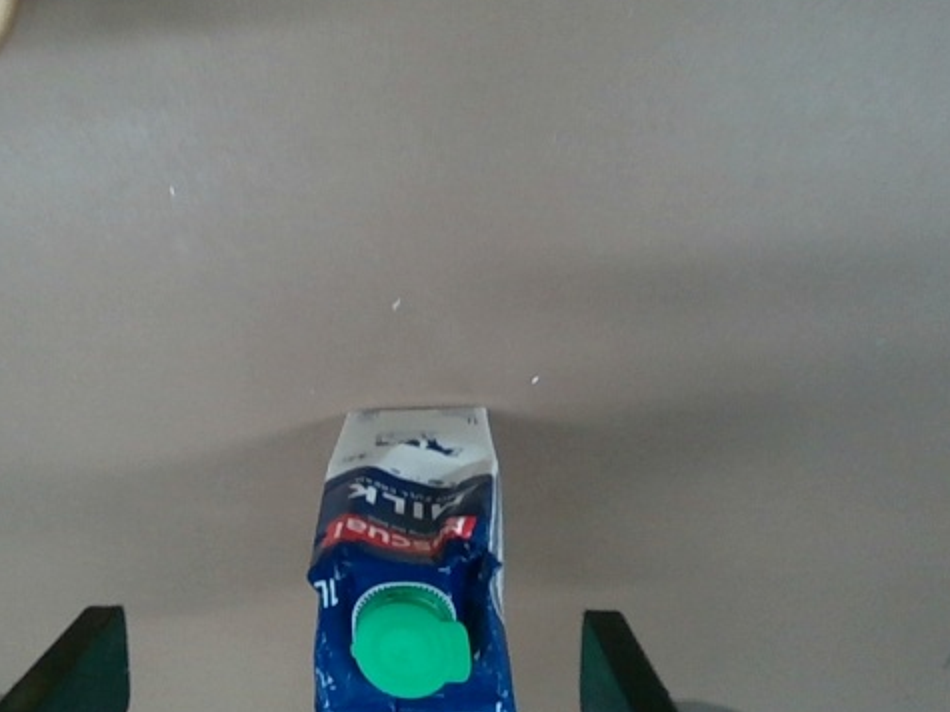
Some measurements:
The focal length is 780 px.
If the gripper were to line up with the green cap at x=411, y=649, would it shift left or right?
Right
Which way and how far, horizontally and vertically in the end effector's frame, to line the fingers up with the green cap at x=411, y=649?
Right: 1.3 centimetres / down: 2.7 centimetres
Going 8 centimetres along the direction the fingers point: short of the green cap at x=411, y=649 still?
Nope
